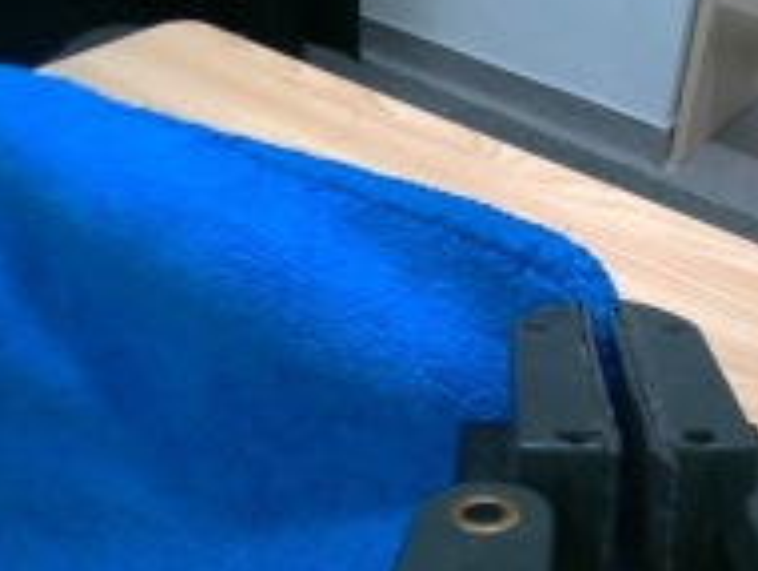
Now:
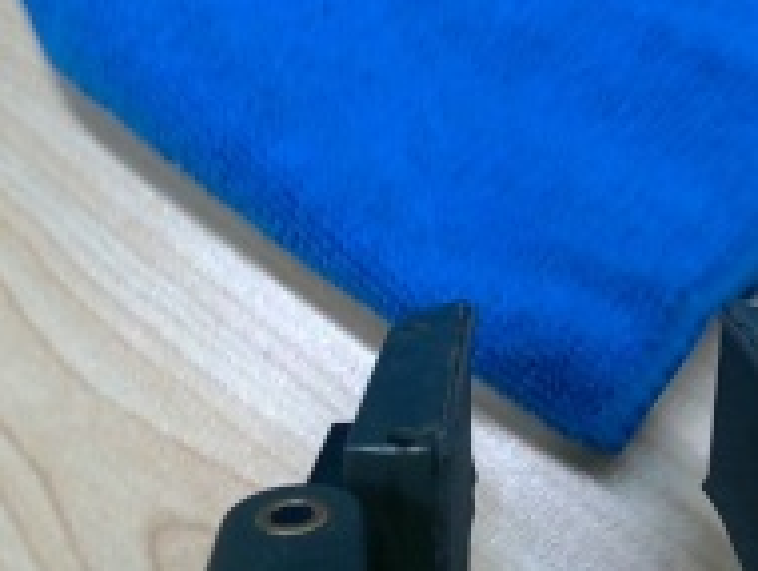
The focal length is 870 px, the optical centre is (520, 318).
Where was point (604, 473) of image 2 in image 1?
out of view
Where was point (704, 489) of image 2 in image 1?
out of view
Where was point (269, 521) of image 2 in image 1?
on the gripper
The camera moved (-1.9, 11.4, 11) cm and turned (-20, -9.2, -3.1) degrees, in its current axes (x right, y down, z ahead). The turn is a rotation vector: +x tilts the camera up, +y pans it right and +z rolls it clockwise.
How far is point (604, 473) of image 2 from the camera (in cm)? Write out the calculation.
Same point in image 1: out of view, so can't triangulate
Depth by eye: about 12.5 cm
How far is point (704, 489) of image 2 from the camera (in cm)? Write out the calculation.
Same point in image 1: out of view, so can't triangulate
Depth by eye: about 12.2 cm
